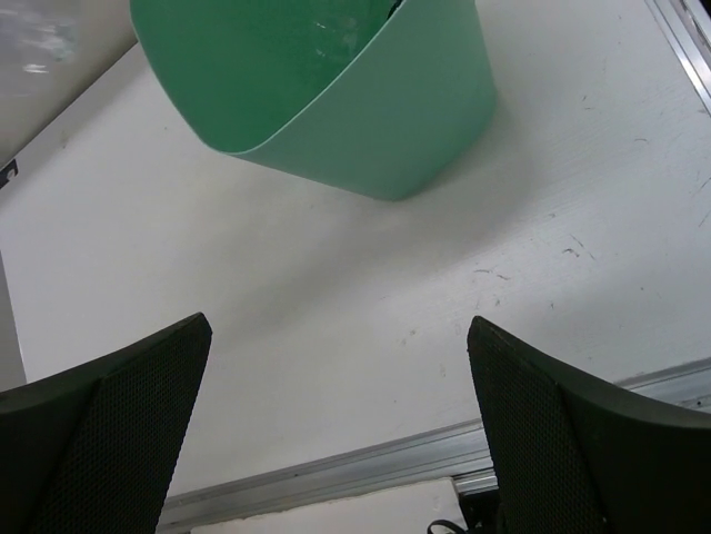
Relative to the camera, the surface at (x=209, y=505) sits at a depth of 62.2 cm.
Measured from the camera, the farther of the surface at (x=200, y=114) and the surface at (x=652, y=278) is the surface at (x=652, y=278).
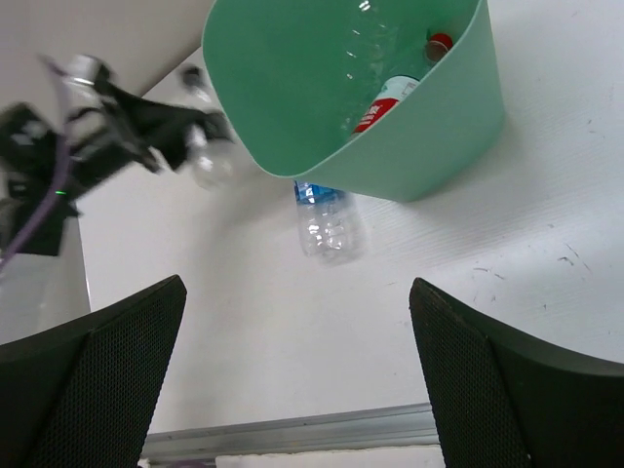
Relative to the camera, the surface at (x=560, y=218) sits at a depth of 41.2 cm.
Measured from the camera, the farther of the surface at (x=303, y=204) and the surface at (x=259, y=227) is the surface at (x=259, y=227).
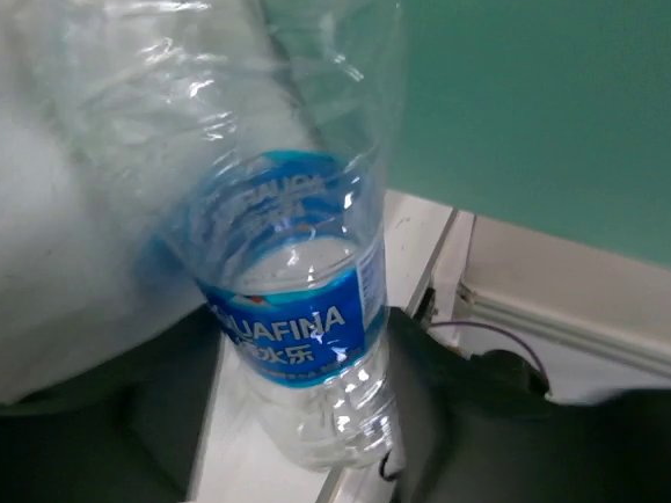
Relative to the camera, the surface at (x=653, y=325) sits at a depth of 74.4 cm.
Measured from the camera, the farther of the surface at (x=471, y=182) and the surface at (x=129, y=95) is the surface at (x=471, y=182).
